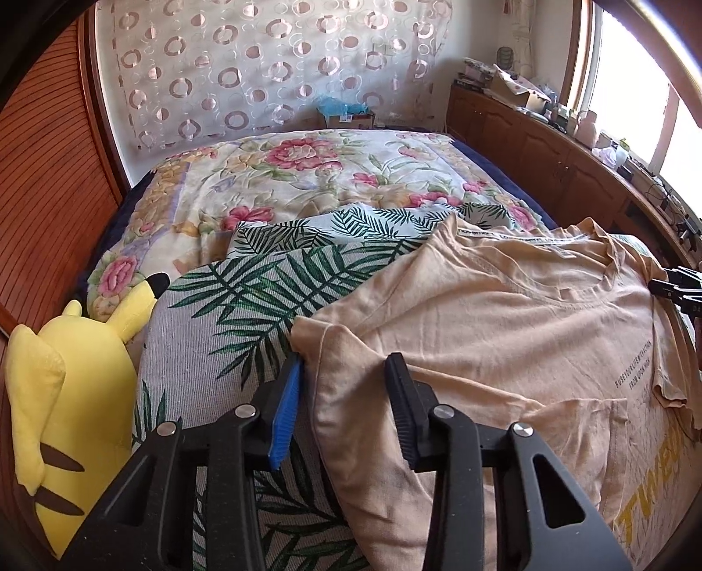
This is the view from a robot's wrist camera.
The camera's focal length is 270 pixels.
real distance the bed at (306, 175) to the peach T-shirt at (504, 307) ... 28.2 inches
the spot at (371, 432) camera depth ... 3.7 inches
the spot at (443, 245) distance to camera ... 6.3 inches
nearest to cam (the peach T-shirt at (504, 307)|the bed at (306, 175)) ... The peach T-shirt
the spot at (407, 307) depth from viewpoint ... 5.3 inches
